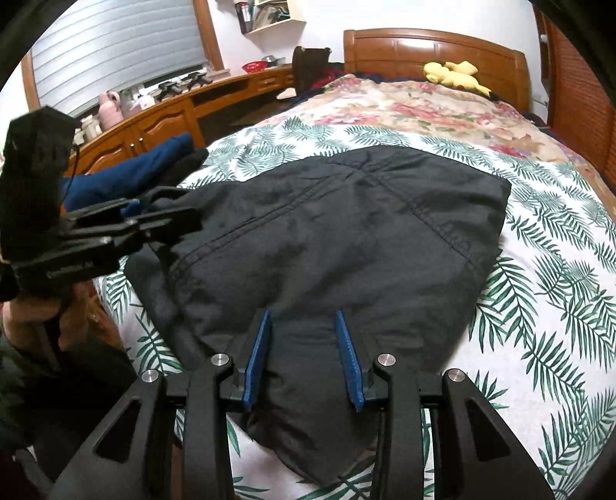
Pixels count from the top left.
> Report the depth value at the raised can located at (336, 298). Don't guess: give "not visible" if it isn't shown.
not visible
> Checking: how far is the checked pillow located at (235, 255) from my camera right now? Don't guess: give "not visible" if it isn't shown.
not visible
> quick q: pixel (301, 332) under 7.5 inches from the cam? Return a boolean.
true
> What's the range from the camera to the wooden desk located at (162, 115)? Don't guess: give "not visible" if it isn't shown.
Maybe 35.2 inches.
